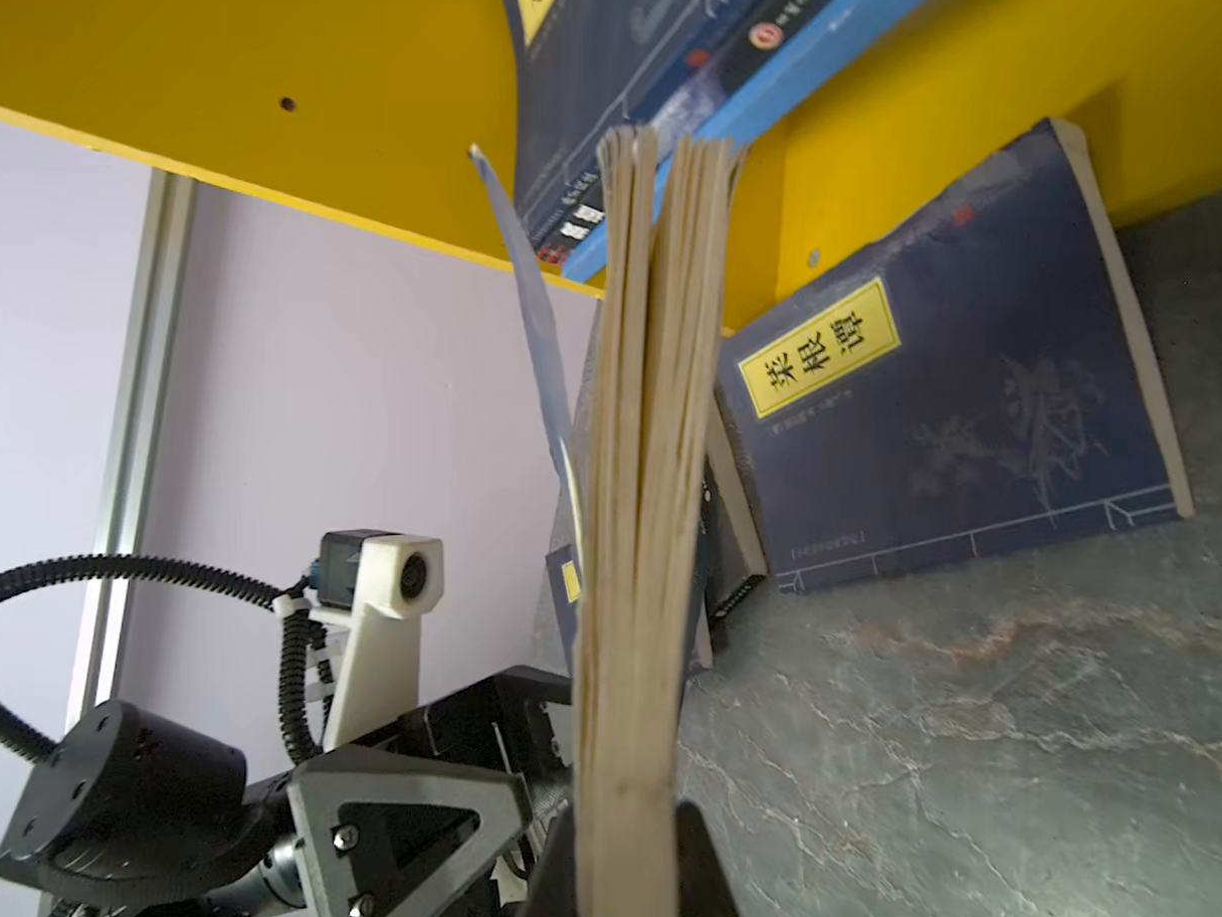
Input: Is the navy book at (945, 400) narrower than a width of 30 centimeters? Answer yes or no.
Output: yes
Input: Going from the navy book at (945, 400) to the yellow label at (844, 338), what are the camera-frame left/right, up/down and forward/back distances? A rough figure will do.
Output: left by 3 centimeters, up by 3 centimeters and forward by 4 centimeters
